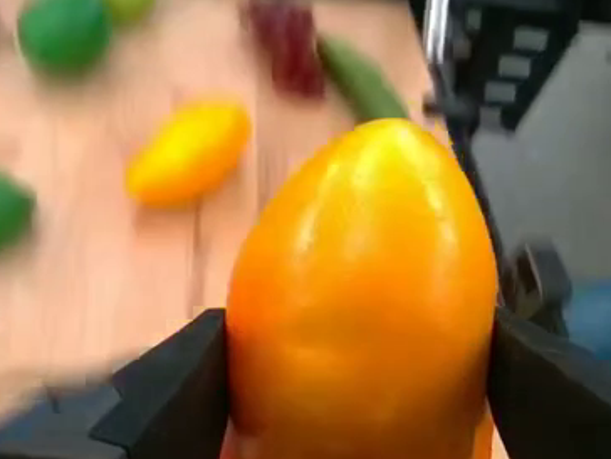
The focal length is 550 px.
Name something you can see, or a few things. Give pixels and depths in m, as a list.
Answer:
- orange-yellow oval fruit (361, 300): 0.084 m

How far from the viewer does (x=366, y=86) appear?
499 millimetres

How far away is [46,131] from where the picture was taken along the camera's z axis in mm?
441

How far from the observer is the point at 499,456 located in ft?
1.12

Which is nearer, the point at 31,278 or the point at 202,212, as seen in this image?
the point at 31,278

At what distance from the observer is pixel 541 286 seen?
0.37 meters

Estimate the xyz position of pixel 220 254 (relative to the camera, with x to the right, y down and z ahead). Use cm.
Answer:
(-6.2, 1.9, 39.9)

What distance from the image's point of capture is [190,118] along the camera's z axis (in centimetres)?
40.6

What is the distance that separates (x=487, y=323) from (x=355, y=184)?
34mm

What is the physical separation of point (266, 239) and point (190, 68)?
1.520 feet

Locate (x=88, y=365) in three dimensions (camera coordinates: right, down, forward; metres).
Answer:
(-0.134, 0.084, 0.333)

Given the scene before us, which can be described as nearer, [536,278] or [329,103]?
[536,278]

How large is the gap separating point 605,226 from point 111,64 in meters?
1.64

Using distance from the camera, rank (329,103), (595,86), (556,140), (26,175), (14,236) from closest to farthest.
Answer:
(14,236) → (26,175) → (329,103) → (556,140) → (595,86)

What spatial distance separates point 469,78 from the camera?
0.74 metres

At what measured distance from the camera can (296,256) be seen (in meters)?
0.09

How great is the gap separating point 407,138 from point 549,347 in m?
0.04

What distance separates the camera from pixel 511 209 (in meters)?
1.67
